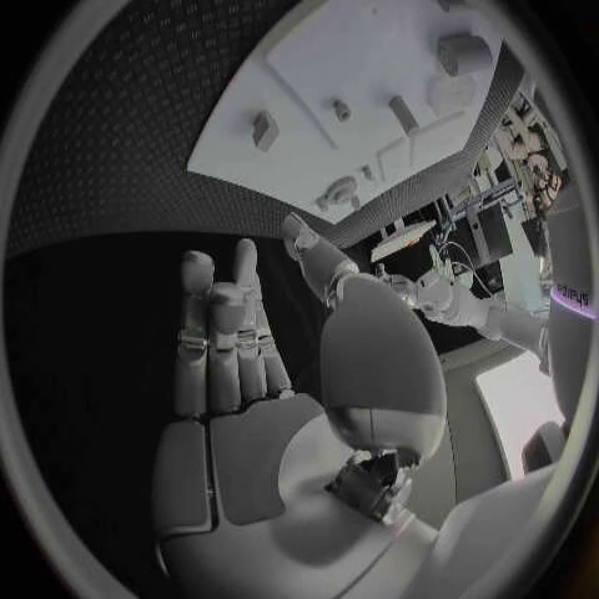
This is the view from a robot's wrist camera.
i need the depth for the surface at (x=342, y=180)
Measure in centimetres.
Somewhere near 25.1 centimetres.
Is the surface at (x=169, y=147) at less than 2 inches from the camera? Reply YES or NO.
NO
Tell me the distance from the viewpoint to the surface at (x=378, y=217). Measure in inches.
It's 21.6 inches away.
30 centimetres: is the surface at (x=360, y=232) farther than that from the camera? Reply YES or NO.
YES
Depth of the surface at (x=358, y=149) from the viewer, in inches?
I'd estimate 7.6 inches.
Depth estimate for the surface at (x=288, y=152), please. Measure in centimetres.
That's 16.9 centimetres.
